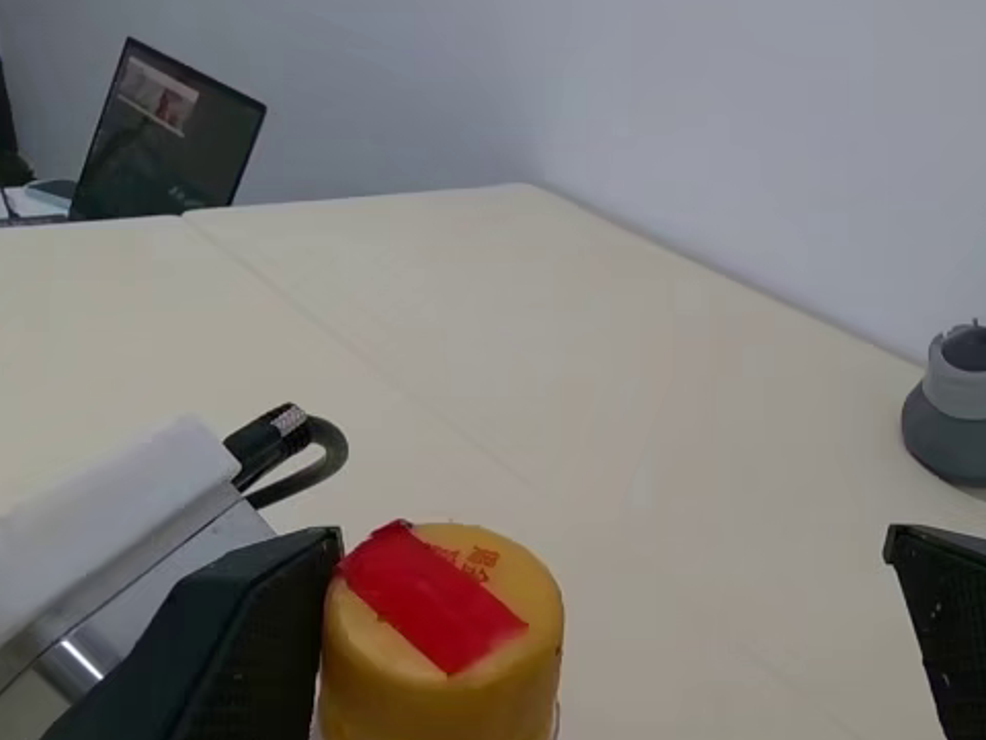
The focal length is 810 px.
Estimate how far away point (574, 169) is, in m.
0.821
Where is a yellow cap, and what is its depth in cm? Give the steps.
Pixel: (425, 736)
Edges: (324, 657), (557, 673)
Size in the image = sqrt((557 - 324)**2 + (673 - 657)**2) = 234 px
Physical size ~ 2.6 cm
Depth = focal length * physical size / size in the image = 810 * 2.6 / 234 = 9.0 cm
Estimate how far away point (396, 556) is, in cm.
9.6
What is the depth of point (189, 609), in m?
0.073
